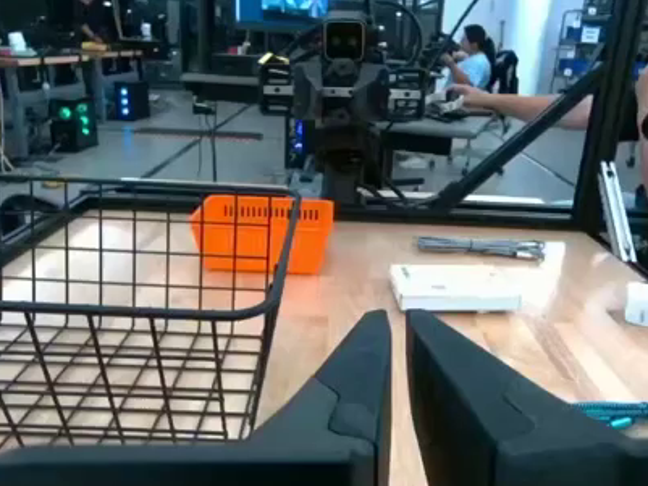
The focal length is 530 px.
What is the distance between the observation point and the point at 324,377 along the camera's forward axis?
0.248 feet

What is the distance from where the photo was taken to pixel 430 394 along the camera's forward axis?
8.5 cm

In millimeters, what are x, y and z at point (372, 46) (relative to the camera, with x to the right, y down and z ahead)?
(56, -229, 602)

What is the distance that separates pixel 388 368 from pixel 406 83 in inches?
21.61

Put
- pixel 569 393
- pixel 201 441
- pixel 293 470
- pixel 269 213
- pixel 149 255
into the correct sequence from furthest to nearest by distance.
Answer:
pixel 149 255
pixel 269 213
pixel 569 393
pixel 201 441
pixel 293 470

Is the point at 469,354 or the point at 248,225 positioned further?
the point at 248,225

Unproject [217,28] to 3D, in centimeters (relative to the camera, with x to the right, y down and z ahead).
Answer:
(-28.9, -58.5, 142.3)

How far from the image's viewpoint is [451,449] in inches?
2.97

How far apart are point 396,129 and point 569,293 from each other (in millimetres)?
769

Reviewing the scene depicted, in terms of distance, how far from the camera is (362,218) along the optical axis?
0.76m

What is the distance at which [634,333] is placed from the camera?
0.48 meters

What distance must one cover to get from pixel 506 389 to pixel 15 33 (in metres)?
4.76

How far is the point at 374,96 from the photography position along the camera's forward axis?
21.83 inches

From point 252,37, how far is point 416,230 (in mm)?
940

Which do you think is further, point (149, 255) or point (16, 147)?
point (16, 147)

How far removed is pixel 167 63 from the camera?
192.03 inches

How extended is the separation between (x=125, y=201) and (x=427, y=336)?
0.74 meters

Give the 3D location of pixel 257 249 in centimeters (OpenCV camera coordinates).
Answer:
(-7.1, 0.7, 56.6)

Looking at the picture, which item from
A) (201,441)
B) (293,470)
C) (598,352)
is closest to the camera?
(293,470)

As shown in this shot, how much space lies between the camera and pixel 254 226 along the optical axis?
55.8 centimetres

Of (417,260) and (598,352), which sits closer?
(598,352)

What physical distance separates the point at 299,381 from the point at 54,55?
4.56 meters

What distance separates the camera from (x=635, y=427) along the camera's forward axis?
1.169ft
